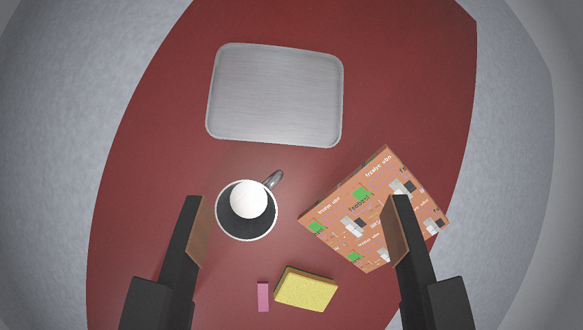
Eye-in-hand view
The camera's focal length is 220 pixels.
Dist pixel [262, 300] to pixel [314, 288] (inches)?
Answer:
3.5 inches.
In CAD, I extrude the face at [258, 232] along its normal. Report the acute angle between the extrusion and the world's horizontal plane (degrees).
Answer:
5 degrees.
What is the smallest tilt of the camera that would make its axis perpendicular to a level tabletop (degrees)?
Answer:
9 degrees.
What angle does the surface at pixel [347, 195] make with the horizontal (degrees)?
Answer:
34 degrees.
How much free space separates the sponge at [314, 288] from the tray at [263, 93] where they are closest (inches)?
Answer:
7.4 inches.
